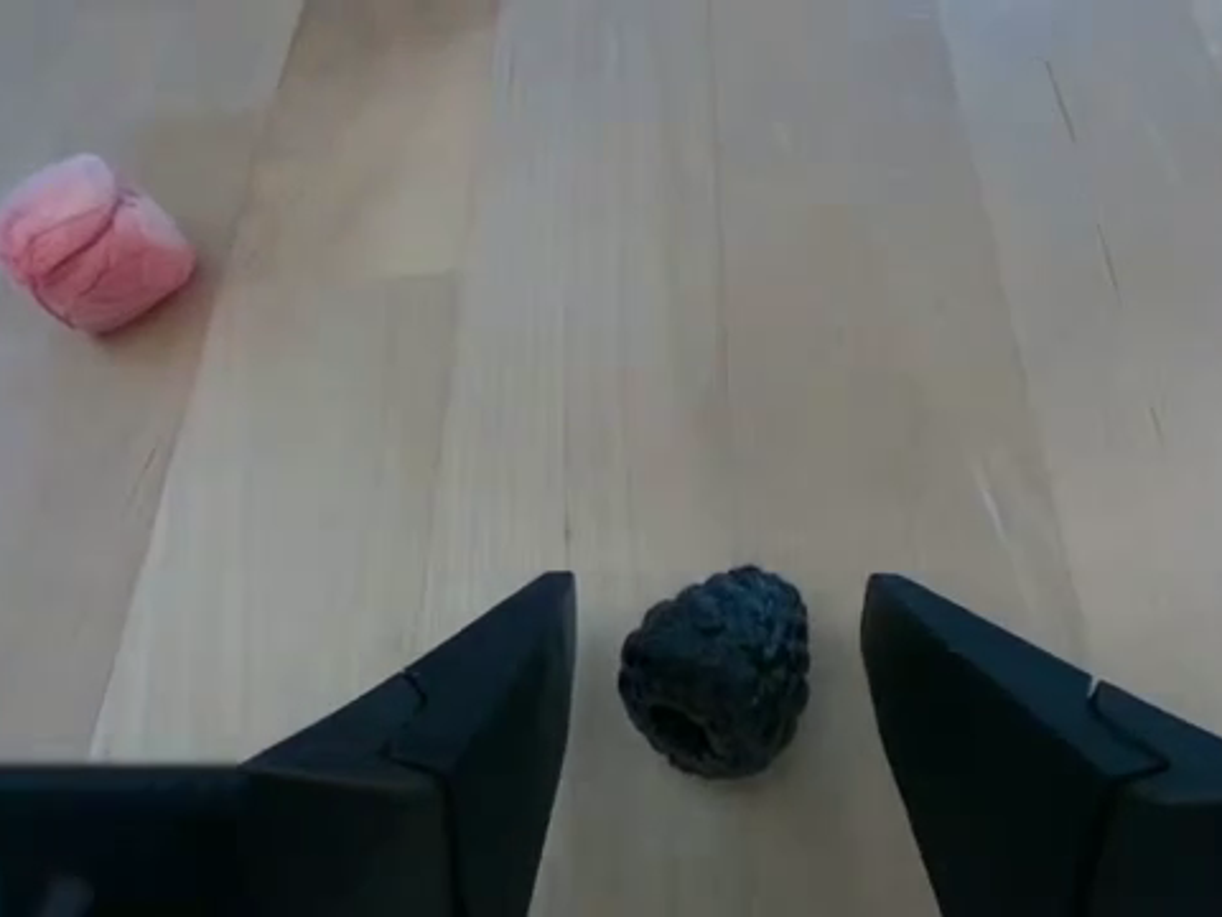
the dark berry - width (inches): 0.9
